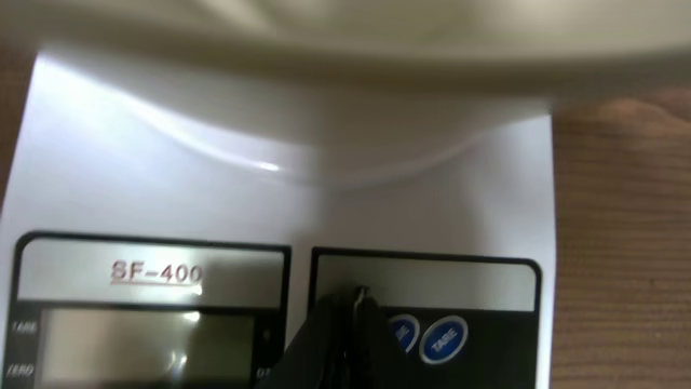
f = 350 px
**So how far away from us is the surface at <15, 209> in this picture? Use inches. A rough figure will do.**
3 inches

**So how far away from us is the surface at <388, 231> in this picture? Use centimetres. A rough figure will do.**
10 centimetres

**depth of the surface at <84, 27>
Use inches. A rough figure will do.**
4 inches

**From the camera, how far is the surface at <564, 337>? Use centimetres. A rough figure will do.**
12 centimetres

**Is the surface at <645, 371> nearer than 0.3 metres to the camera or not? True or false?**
True

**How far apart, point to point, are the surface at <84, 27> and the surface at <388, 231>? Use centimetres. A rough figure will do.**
10 centimetres

